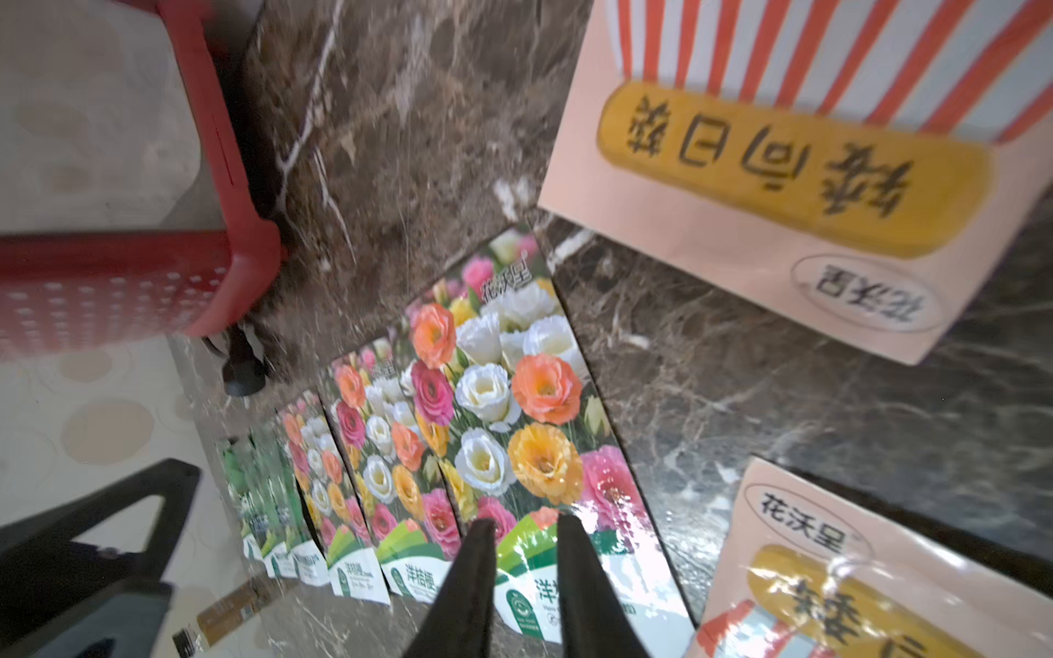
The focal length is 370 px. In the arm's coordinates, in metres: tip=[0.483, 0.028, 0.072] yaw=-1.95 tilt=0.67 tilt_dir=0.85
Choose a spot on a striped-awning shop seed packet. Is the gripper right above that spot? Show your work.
Striped-awning shop seed packet: at (813, 149)
Where the gripper would land: (617, 439)
Gap right in the picture ≈ 0.044 m
Gap up in the picture ≈ 0.090 m
Picture right, in the arm's axes = (cos(yaw), sin(yaw)) = (cos(-1.95), sin(-1.95)) = (-0.370, -0.929)
Picture up, in the arm's axes = (-sin(yaw), cos(yaw)) = (0.929, -0.370)
Move = gap right × picture right + gap up × picture up = 0.044 × (-0.370, -0.929) + 0.090 × (0.929, -0.370) = (0.067, -0.074) m
Goal = tip + move = (0.483, 0.028) + (0.067, -0.074) = (0.550, -0.046) m
Distance to move = √(0.067² + (-0.074)²) = 0.100 m
Lined up (within 0.02 m)? 0.100 ≥ 0.02, so no
